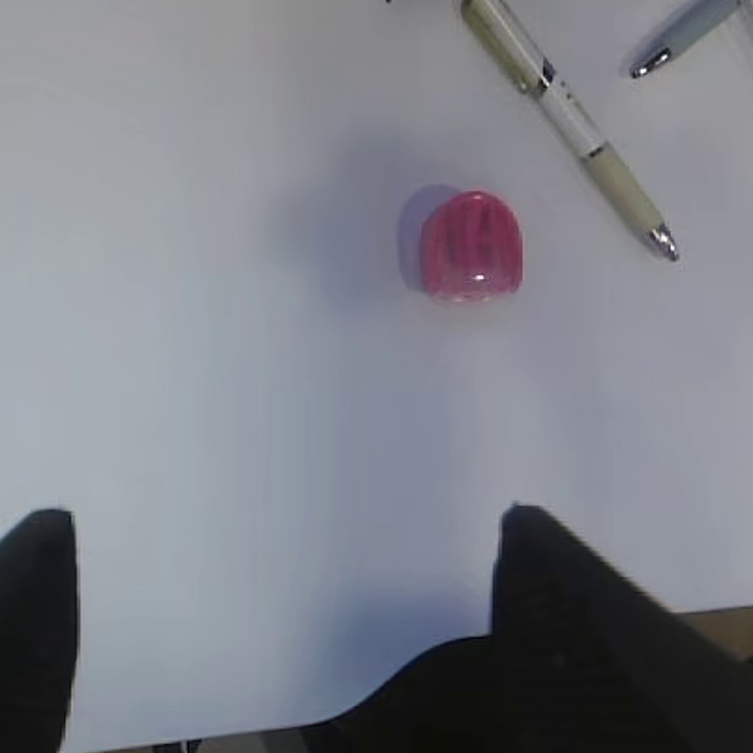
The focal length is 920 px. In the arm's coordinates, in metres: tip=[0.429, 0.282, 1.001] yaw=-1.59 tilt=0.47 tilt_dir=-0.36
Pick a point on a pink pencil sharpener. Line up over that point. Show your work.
Pink pencil sharpener: at (471, 244)
Where the gripper would land: (178, 458)
Offset right in the picture ≈ 0.108 m
Offset up in the picture ≈ 0.081 m
Picture right, in the arm's axes = (cos(yaw), sin(yaw)) = (cos(-1.59), sin(-1.59)) = (-0.019, -1.000)
Picture up, in the arm's axes = (-sin(yaw), cos(yaw)) = (1.000, -0.019)
Move = offset right × picture right + offset up × picture up = 0.108 × (-0.019, -1.000) + 0.081 × (1.000, -0.019) = (0.079, -0.110) m
New position = tip + move = (0.429, 0.282) + (0.079, -0.110) = (0.508, 0.172) m
Length of the move = √(0.079² + (-0.110)²) = 0.135 m
Lined up before the move (within 0.02 m)? 0.135 ≥ 0.02, so no
